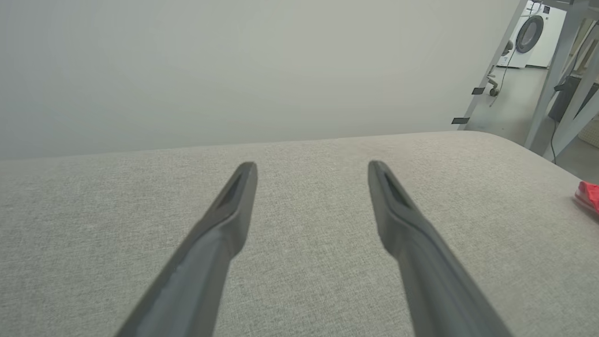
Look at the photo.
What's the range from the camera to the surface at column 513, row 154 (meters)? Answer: approximately 0.485 m
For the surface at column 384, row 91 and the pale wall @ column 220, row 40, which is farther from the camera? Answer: the surface at column 384, row 91
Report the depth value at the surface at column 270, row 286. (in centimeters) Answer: approximately 20.5 cm
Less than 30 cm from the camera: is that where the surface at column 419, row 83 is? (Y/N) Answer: N
